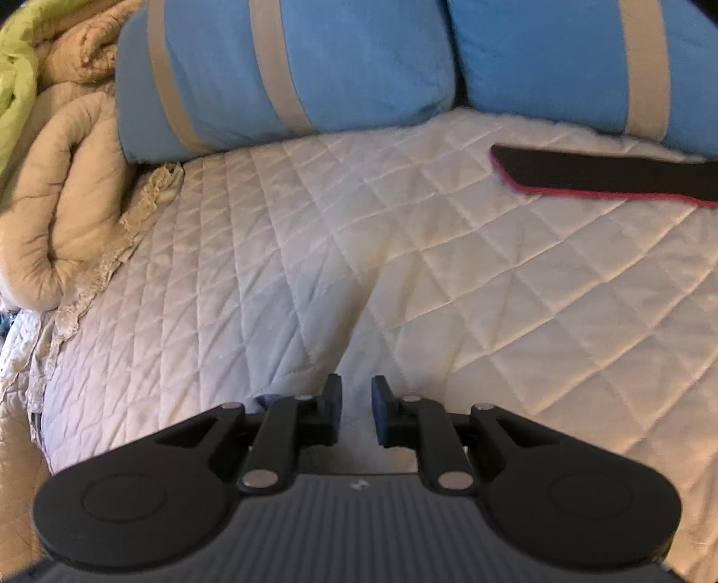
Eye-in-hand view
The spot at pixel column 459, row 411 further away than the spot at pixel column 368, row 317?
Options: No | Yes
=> No
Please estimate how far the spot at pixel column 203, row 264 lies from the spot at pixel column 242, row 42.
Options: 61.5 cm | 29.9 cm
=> 29.9 cm
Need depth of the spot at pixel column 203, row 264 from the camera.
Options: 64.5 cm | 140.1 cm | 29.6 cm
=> 29.6 cm
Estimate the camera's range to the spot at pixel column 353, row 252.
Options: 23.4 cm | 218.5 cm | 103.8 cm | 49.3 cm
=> 23.4 cm
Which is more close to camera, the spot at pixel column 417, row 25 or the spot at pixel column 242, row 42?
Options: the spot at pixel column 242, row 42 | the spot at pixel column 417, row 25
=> the spot at pixel column 417, row 25
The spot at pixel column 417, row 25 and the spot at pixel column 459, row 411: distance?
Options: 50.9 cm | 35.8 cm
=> 35.8 cm
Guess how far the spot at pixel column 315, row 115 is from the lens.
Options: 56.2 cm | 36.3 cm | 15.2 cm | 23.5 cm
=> 36.3 cm
